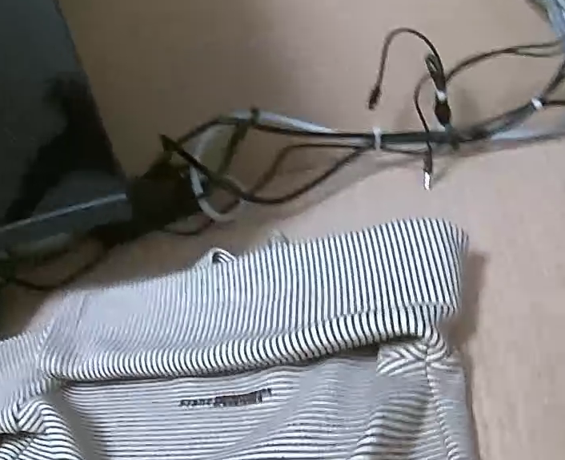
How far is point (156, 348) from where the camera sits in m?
0.371

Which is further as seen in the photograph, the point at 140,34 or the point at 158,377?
the point at 140,34

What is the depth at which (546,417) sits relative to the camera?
0.877ft

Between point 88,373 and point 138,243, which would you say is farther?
point 138,243

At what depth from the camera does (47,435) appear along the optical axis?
0.338 metres

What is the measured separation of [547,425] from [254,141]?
40.5 cm

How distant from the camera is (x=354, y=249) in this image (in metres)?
0.383

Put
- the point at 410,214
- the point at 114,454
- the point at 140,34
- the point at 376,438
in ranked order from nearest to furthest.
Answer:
the point at 376,438 < the point at 114,454 < the point at 410,214 < the point at 140,34

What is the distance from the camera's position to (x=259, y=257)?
0.413 metres

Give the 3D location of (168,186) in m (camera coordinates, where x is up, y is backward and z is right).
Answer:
(0.043, -0.566, -0.107)

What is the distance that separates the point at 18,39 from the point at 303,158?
0.309 m

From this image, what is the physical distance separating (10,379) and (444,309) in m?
0.294

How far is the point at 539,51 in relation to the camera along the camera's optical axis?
0.498 metres

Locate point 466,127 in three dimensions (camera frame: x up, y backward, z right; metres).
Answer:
(0.100, -0.540, 0.172)

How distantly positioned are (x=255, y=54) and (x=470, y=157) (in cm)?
21.7

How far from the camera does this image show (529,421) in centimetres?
26.9

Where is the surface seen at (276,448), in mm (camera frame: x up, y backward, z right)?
(-109, -290, -2)

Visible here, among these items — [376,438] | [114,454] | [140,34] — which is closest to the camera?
[376,438]

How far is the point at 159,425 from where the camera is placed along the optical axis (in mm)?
328

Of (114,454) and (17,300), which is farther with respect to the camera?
(17,300)

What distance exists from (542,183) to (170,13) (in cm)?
36.1

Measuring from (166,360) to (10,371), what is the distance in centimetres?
12.8

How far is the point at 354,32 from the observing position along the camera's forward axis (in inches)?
20.76
